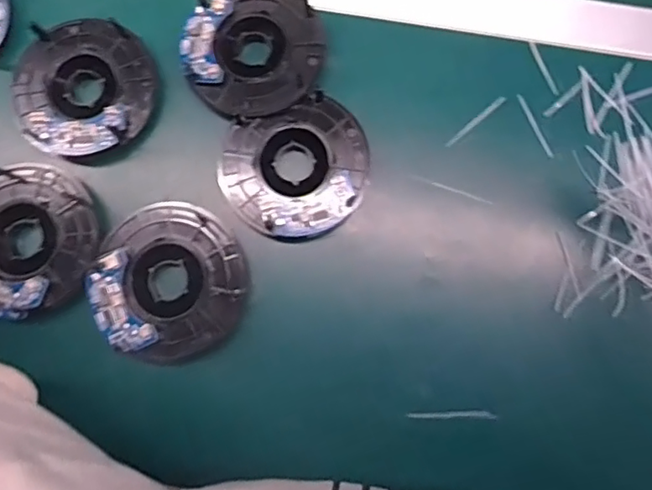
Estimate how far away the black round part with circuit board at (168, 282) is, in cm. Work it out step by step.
Edge pixels: (86, 282), (249, 282)
Actual span ≈ 11.0 cm
Apparent span = 249 − 86 = 163 px
Focal length ≈ 580 px
Depth = focal length × actual span / apparent span = 580 × 11.0 / 163 = 39.1 cm
